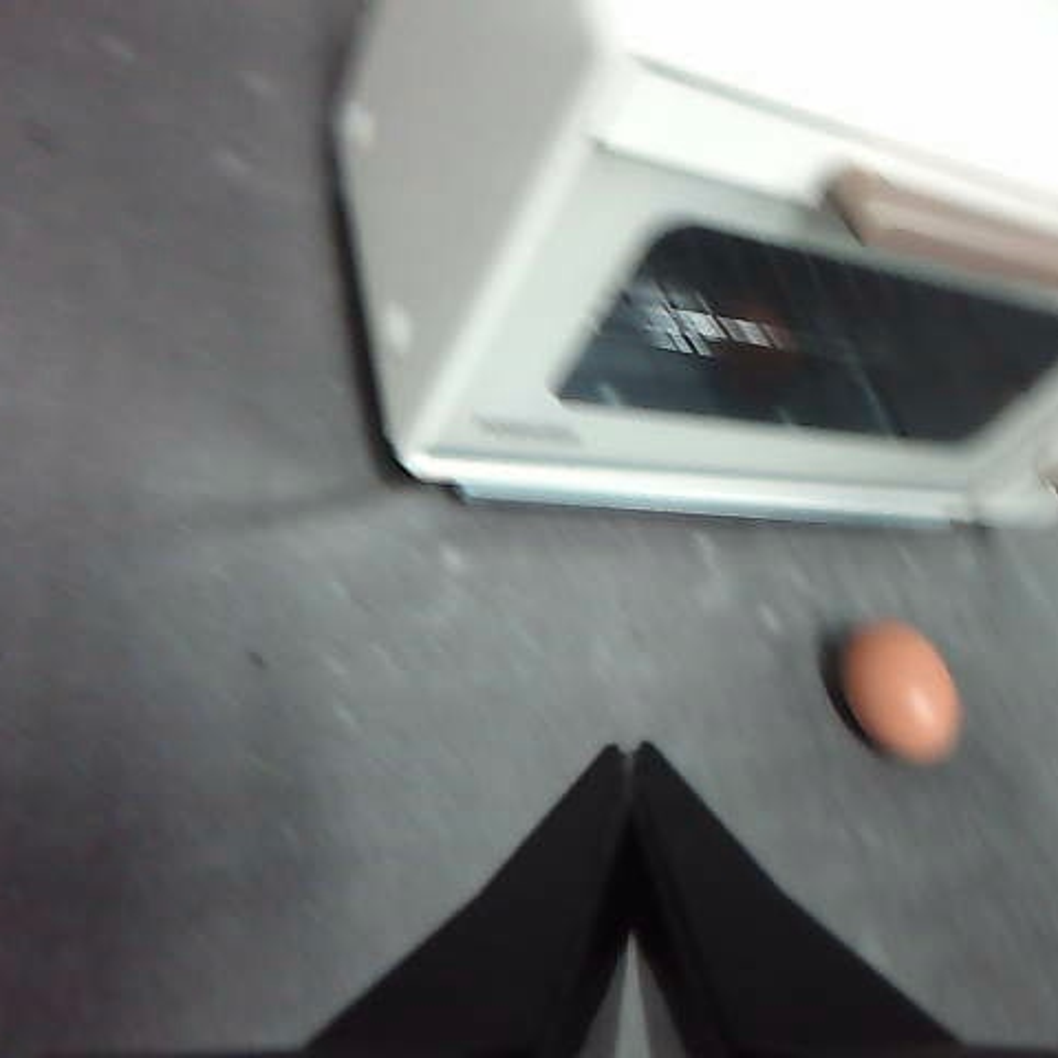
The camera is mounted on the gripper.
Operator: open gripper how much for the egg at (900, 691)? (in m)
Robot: About 0.04 m across.
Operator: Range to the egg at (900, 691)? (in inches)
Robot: Somewhere near 16 in.
